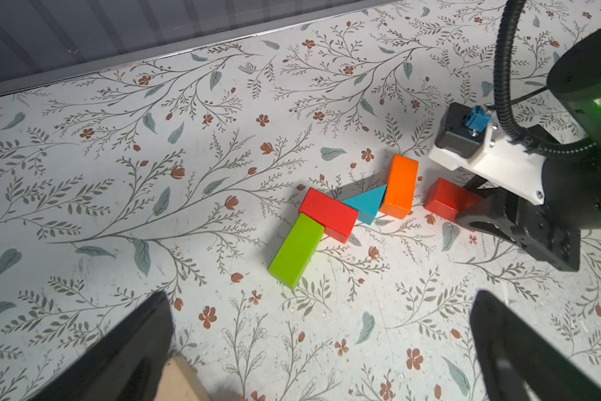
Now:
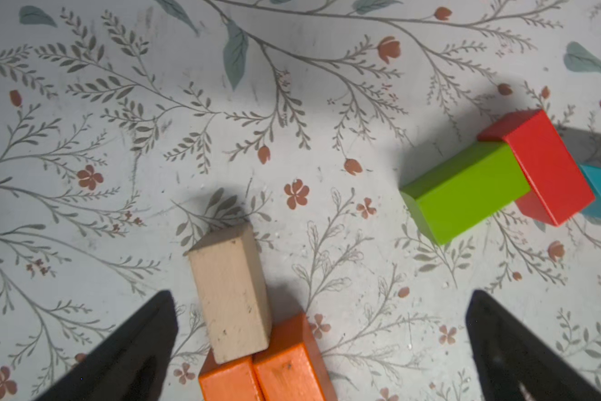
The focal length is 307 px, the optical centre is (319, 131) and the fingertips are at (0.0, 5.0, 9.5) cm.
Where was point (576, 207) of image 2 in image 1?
[351, 222]
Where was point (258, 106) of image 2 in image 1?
[165, 276]
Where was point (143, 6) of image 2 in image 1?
[76, 260]
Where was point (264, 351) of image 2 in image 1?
out of view
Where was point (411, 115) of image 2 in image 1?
[258, 228]
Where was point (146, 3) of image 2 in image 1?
[77, 258]
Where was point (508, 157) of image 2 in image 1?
[306, 218]
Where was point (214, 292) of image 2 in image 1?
out of view
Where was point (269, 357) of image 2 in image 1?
out of view
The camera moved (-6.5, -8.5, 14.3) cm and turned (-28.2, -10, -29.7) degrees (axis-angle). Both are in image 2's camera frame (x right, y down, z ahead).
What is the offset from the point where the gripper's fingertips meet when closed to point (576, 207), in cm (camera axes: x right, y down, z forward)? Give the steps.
Match in image 1: (351, 222)
Lens distortion: small
Without the rotation = (351, 222) rotated by (28.2, 10, 29.7) degrees = (393, 92)
Parallax in x = 393 - 576 = -183 px
Pixels from centre = 393 - 319 = 74 px
Depth = (focal length · move right - pixels from centre · move ahead) / parallax = (307 · (-6.5) - 74 · 14.3) / (-183) = (-1995.5 - 1058.2) / (-183) = -3053.7 / (-183) = 16.7 cm
Right of the camera ≈ 14.0 cm
Down from the camera ≈ 3.9 cm
Offset = (right, down, depth) - fingertips = (14.0, 3.9, 16.7) - (0.0, 5.0, 9.5) = (14.0, -1.1, 7.2) cm
Between the fingers? no
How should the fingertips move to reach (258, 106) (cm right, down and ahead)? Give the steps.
Match in image 1: (165, 276)
Lens distortion: small, but non-square pixels can throw off triangulation
Depth ≈ 19.3 cm
Right of the camera = (x - centre x) · depth / focal length = (258 - 319) · 19.3 / 307 = -3.8 cm
Down from the camera = (y - centre y) · depth / focal length = (106 - 131) · 19.3 / 307 = -1.6 cm
Offset = (right, down, depth) - fingertips = (-3.8, -1.6, 19.3) - (0.0, 5.0, 9.5) = (-3.8, -6.6, 9.8) cm
Between the fingers? no
